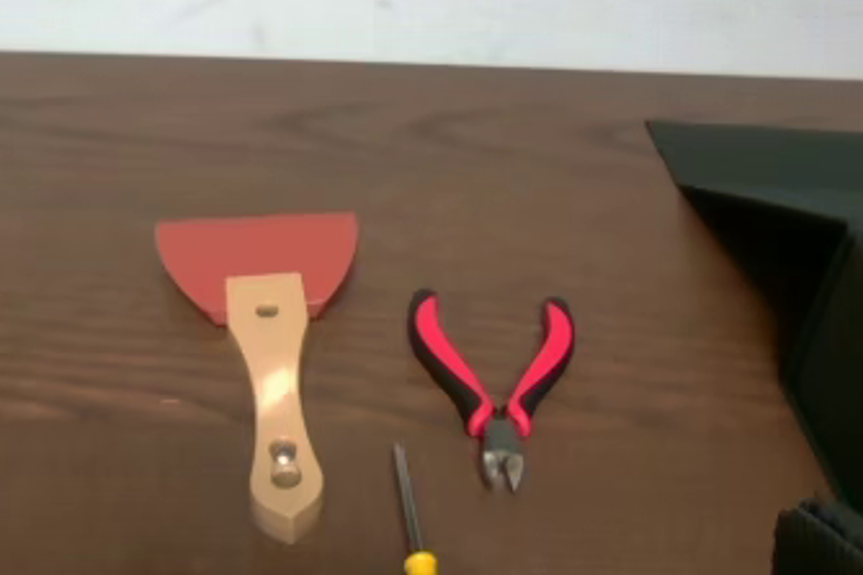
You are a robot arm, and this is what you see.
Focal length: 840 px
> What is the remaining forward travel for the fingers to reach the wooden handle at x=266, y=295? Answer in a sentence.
The approach-axis offset between the TCP and the wooden handle at x=266, y=295 is 247 mm.
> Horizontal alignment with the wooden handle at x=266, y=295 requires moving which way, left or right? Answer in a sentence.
To grasp the wooden handle at x=266, y=295, the jaws have to slide left.
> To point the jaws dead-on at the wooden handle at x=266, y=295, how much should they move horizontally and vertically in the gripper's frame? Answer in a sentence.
Aligning the claw with the wooden handle at x=266, y=295 in the gripper's own frame takes 46 mm left and 110 mm down.
